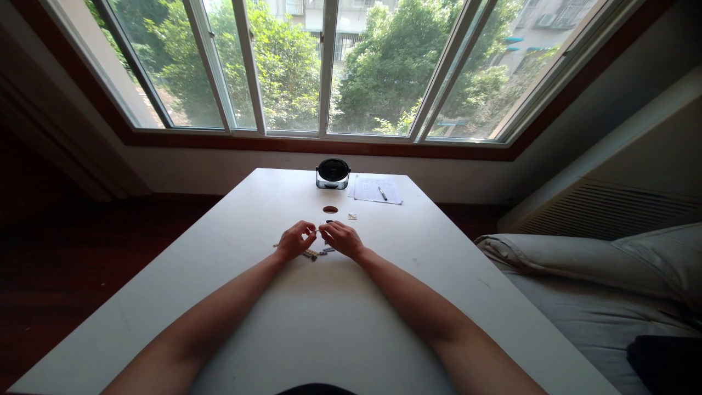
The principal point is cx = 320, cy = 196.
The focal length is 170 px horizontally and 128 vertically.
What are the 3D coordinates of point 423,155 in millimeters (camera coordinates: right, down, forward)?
(999, -534, 1665)

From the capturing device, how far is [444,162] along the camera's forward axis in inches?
70.54

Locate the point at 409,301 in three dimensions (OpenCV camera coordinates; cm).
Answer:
(17.0, 26.6, 32.6)

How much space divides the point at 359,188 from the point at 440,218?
0.366 metres

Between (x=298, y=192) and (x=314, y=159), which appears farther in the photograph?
(x=314, y=159)

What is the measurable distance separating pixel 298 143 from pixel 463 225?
8.580 feet

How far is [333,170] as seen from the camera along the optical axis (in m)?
0.774

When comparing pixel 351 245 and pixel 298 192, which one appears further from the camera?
pixel 298 192

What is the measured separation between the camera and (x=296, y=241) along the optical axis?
43.0 cm

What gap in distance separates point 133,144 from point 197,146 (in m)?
0.649

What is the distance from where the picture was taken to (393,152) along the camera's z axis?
155.7cm

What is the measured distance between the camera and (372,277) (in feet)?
1.297

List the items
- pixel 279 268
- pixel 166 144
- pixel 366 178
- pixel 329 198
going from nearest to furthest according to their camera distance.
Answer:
1. pixel 279 268
2. pixel 329 198
3. pixel 366 178
4. pixel 166 144

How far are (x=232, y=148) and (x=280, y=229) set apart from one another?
133.7 centimetres

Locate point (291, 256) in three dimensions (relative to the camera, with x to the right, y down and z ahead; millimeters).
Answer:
(-71, 194, 421)

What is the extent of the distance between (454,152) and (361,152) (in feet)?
2.885

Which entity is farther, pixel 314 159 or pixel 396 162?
pixel 396 162

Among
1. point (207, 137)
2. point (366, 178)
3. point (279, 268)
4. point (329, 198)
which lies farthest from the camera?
point (207, 137)

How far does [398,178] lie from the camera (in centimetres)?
98.6

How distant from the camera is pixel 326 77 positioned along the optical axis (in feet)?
3.339

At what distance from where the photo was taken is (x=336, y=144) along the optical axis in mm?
1424

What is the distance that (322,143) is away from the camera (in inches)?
55.05

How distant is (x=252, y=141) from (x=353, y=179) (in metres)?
0.998
